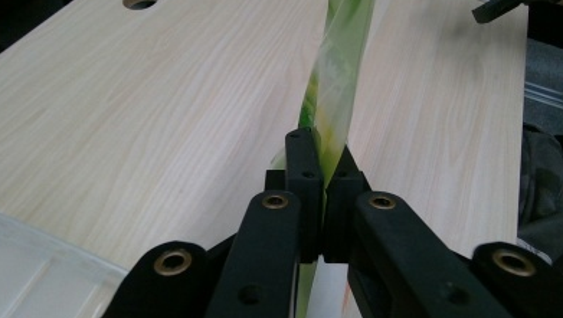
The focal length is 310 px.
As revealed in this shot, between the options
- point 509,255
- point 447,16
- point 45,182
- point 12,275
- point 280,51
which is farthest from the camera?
point 447,16

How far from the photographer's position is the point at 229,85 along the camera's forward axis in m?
0.36

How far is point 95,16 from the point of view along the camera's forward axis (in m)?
0.43

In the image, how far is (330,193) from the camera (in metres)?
0.09

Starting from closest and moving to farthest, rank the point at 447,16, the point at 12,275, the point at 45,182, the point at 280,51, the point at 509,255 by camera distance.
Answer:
the point at 509,255, the point at 12,275, the point at 45,182, the point at 280,51, the point at 447,16

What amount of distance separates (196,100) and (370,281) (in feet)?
1.03

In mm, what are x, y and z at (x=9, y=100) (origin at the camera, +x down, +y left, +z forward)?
(-66, 304, 353)

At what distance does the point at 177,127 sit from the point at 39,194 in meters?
0.14

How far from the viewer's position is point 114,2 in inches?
17.58

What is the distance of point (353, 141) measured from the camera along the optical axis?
32.3cm

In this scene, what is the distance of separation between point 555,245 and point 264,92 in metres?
0.33

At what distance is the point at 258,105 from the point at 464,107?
0.769 ft

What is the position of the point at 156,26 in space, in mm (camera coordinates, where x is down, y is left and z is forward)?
(-177, 167, 418)

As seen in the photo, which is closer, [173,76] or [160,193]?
[160,193]

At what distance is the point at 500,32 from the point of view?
0.42m

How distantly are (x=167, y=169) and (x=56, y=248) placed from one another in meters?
0.11

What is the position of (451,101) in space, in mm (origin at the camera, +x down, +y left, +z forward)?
(-66, -196, 353)

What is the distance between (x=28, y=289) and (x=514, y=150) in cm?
46.4

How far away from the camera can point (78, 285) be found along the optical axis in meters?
0.25

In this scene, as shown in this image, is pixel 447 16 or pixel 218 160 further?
pixel 447 16

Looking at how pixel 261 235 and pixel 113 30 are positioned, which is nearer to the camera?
pixel 261 235

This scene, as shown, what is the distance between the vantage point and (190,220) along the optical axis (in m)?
0.28

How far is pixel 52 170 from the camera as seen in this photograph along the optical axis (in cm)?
30.8
